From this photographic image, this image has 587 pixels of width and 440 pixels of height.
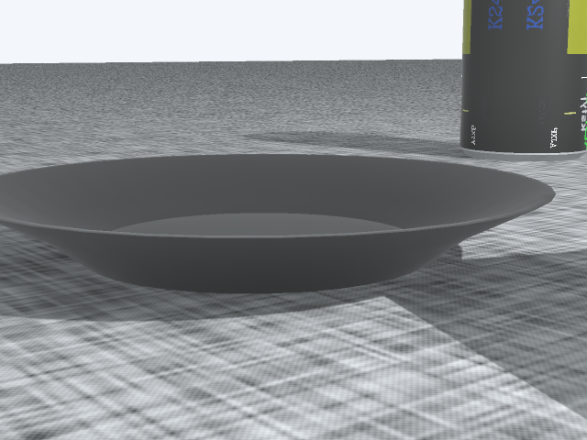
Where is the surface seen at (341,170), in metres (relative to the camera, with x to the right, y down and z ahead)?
(0.018, -0.019, 0.373)

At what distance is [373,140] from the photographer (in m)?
0.679

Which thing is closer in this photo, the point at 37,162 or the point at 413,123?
the point at 37,162

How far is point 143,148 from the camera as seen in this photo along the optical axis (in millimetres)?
630

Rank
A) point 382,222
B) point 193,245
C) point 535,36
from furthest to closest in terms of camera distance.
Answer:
1. point 535,36
2. point 382,222
3. point 193,245

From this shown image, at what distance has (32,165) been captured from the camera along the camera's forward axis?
0.536 m

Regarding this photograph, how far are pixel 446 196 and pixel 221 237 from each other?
13.5cm

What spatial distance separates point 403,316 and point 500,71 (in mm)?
343

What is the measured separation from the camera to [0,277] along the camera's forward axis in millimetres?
273

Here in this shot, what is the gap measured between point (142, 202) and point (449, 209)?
0.353ft

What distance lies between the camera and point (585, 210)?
0.385 metres

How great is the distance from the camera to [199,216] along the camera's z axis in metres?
0.347

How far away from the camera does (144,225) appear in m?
0.330

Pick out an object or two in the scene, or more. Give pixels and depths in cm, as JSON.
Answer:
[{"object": "plate", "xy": [261, 210], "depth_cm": 35.6}]

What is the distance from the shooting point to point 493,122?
55.3cm

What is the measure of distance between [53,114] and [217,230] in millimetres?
685

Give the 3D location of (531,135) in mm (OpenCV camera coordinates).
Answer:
(132, -47, 546)

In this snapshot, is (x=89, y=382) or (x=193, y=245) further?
(x=193, y=245)
